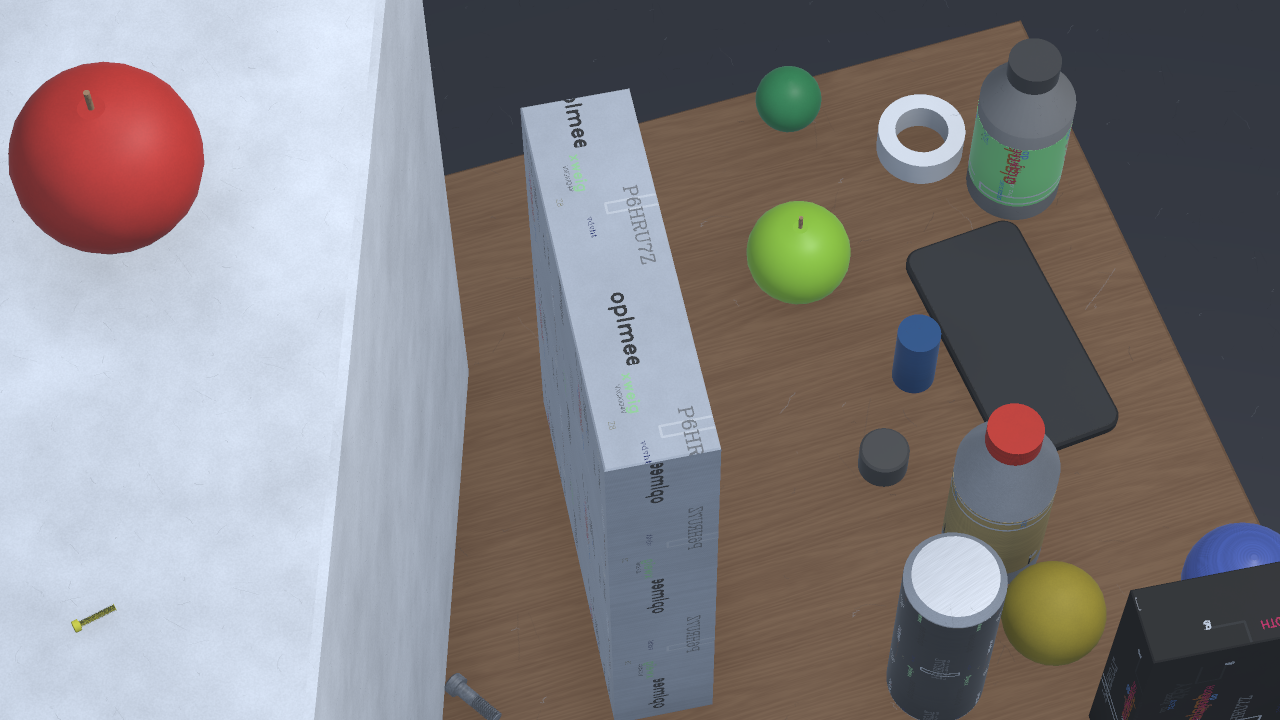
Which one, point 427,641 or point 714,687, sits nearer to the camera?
point 427,641

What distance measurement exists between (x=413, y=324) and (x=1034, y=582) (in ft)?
1.284

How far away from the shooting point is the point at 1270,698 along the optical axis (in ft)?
4.796

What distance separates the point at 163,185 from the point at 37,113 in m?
0.055

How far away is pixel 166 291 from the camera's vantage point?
1.127 metres

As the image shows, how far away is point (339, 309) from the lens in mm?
1123

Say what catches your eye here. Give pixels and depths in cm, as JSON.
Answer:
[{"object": "bottle", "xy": [1021, 132], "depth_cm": 162.6}, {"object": "bolt", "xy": [91, 618], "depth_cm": 105.4}]

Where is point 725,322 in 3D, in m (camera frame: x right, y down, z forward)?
(0.050, -0.022, 1.669)

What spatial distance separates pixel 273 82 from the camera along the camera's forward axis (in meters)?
1.176

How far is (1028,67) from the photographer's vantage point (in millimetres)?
1605

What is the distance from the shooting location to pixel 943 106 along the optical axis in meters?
1.720

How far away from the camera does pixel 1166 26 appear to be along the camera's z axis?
8.701ft

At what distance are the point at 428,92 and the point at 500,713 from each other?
1.175 ft

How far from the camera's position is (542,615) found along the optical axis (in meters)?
1.578

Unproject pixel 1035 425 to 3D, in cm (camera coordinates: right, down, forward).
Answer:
(20.6, 3.4, 148.3)

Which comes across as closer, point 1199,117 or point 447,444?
point 447,444

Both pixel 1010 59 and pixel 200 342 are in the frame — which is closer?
pixel 200 342

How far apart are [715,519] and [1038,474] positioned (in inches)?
8.92
